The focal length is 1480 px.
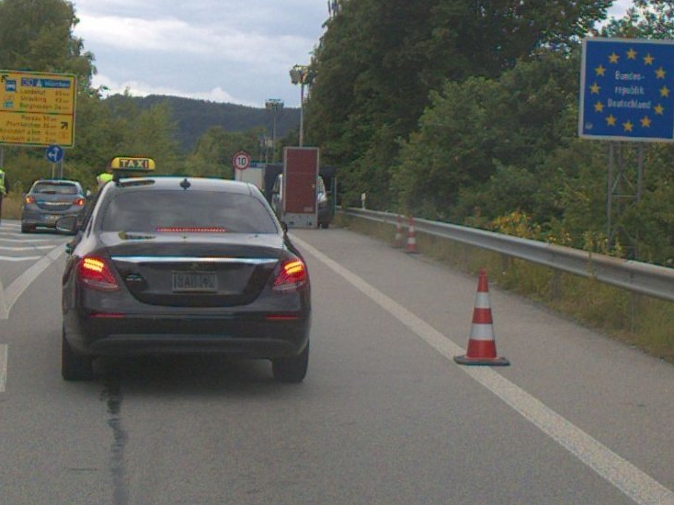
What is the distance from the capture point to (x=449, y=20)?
5020 cm

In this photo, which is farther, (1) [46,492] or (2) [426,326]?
(2) [426,326]

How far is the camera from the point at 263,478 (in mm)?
7616

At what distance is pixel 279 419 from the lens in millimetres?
9631

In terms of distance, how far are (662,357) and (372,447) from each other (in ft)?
18.9

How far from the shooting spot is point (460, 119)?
34213 millimetres

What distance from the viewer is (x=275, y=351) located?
33.2ft

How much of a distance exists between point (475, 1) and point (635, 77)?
28.1m

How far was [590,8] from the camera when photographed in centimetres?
5194

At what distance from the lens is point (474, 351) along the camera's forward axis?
12.8 m

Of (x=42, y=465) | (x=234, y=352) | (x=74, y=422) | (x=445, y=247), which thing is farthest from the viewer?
(x=445, y=247)

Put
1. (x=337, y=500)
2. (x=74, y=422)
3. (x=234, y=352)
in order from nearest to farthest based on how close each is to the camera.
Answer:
(x=337, y=500), (x=74, y=422), (x=234, y=352)

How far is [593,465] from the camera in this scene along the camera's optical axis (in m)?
8.10

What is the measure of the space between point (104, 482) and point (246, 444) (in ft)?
3.96

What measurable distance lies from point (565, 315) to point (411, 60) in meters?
34.5

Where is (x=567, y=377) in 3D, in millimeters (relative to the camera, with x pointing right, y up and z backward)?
(1800, -928, -11828)

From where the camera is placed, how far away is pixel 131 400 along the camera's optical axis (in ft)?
33.0

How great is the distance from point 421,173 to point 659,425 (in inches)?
1000

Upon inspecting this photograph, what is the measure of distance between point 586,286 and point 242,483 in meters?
13.2

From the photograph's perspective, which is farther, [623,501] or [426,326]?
[426,326]

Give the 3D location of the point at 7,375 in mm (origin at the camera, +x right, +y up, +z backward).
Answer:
(-2484, -895, -11135)

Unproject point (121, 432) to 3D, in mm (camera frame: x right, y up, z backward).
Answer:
(-1313, -1052, -9054)

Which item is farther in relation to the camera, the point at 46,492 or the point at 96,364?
the point at 96,364
